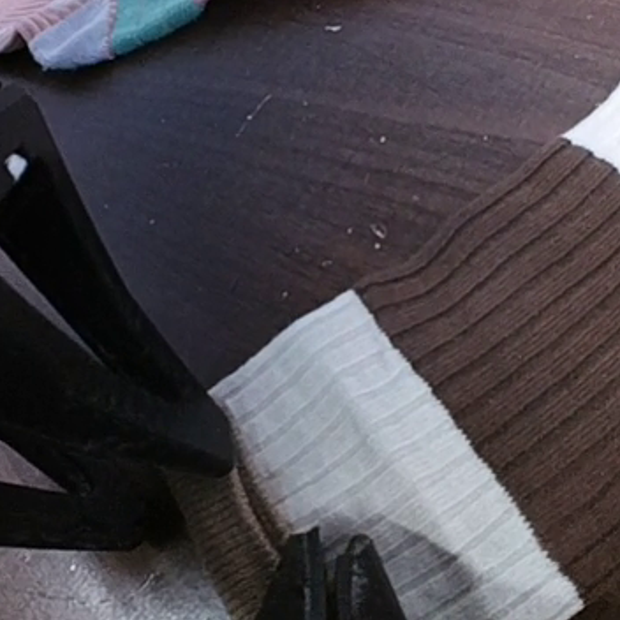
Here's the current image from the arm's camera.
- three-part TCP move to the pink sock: 11.1 centimeters to the left; 8.3 centimeters up; 19.9 centimeters forward
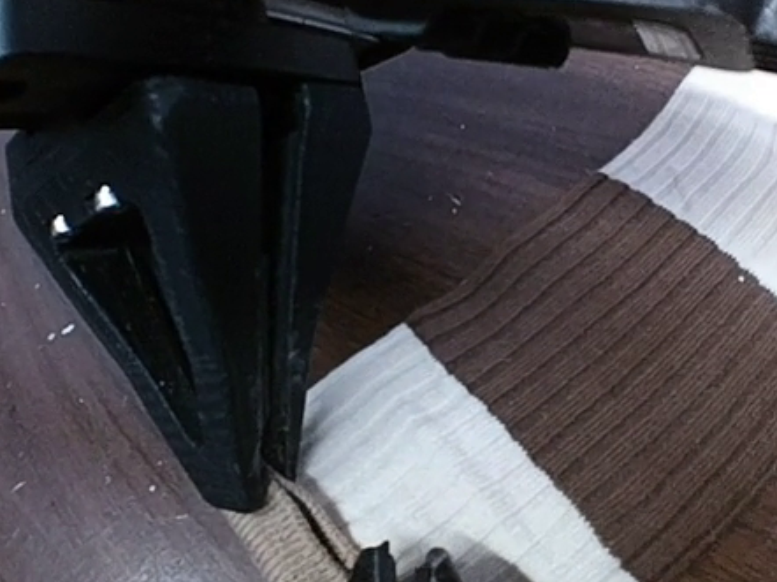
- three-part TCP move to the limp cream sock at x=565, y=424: 3.2 centimeters to the right; 1.2 centimeters up; 2.6 centimeters forward
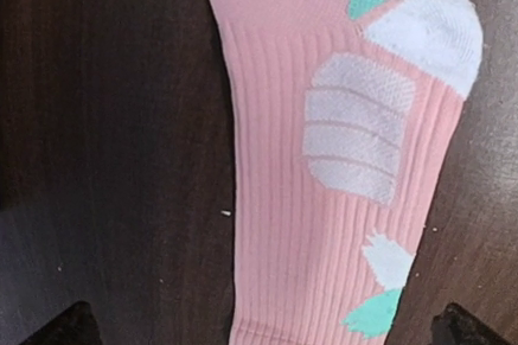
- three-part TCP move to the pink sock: 3.0 centimeters to the right; 6.2 centimeters up; 7.7 centimeters forward
